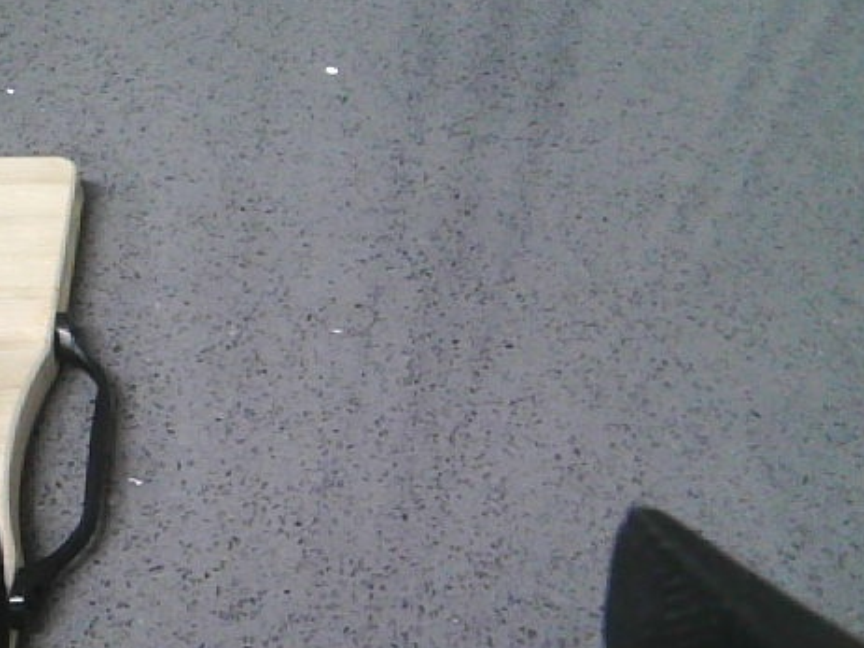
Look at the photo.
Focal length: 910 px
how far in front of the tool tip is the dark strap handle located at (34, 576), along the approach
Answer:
Only counting the approach direction, the dark strap handle located at (34, 576) is forward of the fingertip plane by 5.2 in.
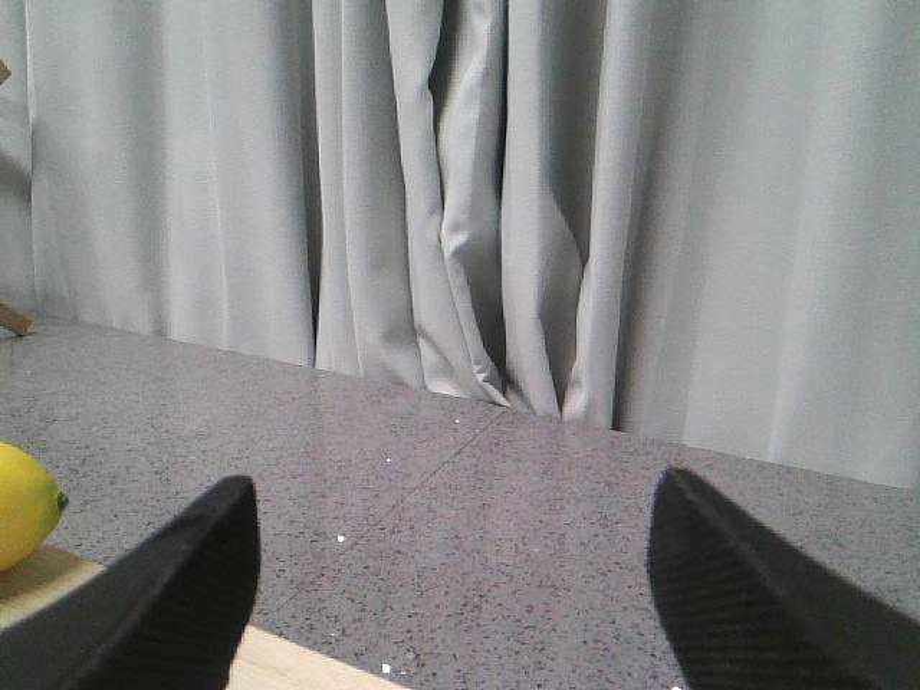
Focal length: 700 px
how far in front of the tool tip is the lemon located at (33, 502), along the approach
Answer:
Only counting the approach direction, the lemon located at (33, 502) is forward of the fingertip plane by 6.1 in.
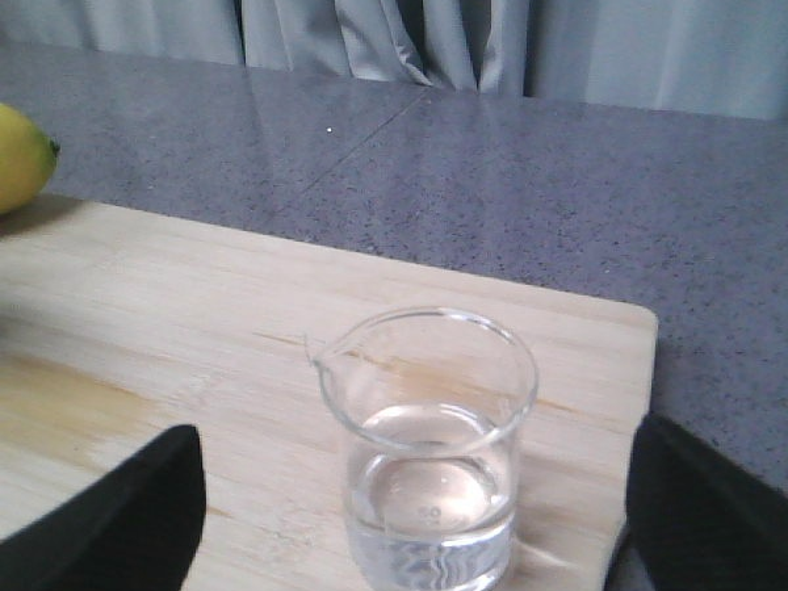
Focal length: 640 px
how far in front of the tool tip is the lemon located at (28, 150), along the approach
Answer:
Only counting the approach direction, the lemon located at (28, 150) is forward of the fingertip plane by 8.9 in.
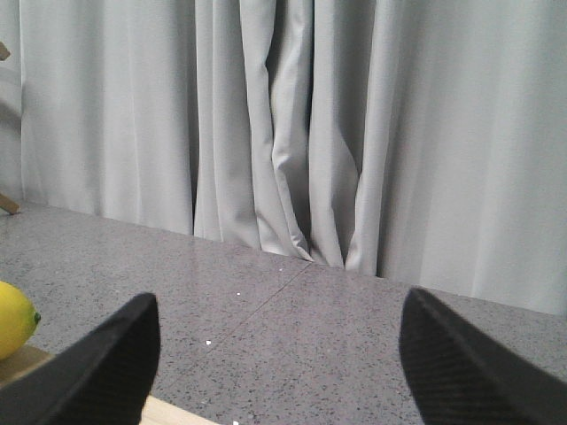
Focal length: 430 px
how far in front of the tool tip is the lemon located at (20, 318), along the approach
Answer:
Only counting the approach direction, the lemon located at (20, 318) is forward of the fingertip plane by 6.0 in.
